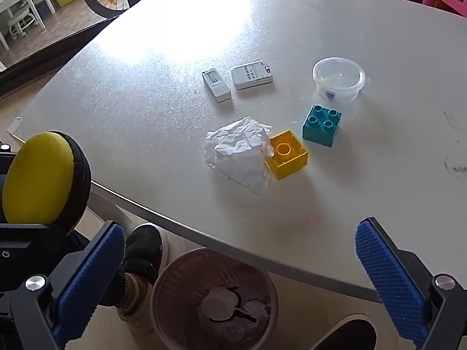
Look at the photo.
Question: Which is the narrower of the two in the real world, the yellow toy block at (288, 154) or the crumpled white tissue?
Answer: yellow toy block

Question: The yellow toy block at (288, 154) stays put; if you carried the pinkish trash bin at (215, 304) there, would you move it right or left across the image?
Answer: right

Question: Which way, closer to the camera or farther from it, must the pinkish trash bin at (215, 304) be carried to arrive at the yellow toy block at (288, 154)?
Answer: closer

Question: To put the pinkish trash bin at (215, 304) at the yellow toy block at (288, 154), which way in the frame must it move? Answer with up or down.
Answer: up

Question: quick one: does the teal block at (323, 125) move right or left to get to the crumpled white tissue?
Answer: left

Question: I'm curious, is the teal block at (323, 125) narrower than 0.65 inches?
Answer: no

